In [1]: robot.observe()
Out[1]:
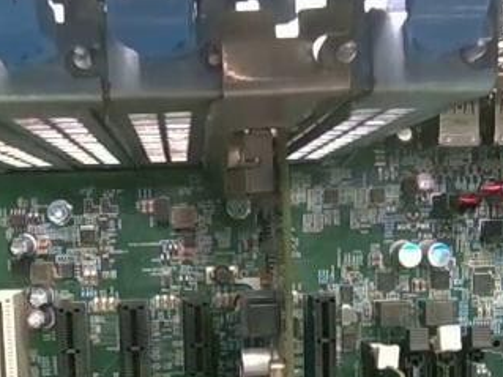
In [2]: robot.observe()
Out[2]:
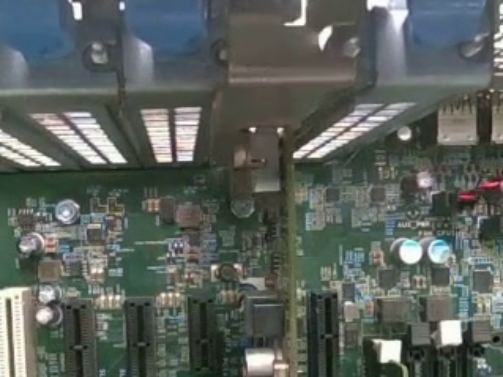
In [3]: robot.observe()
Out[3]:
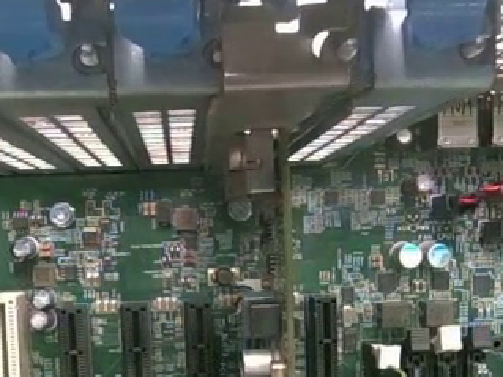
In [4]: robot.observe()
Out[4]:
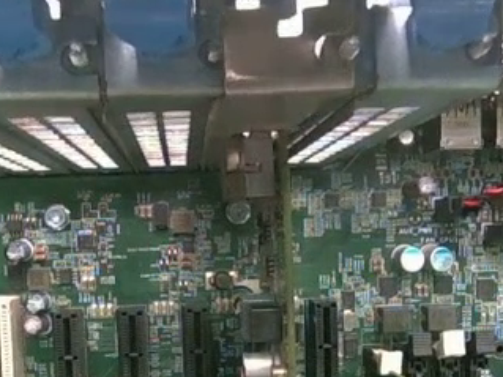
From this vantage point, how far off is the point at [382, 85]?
About 4.0 in.
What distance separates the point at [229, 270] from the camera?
About 8.1 in from the camera.
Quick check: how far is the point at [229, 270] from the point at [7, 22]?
5.2 in or so.
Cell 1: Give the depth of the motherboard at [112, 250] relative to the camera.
Somewhere near 8.1 in.
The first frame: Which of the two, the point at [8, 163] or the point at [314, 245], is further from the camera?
That's the point at [314, 245].
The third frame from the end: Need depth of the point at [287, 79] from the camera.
It's 4.2 in away.
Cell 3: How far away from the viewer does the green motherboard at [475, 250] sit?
Approximately 8.6 in.
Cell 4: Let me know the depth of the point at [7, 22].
I'd say 3.3 in.
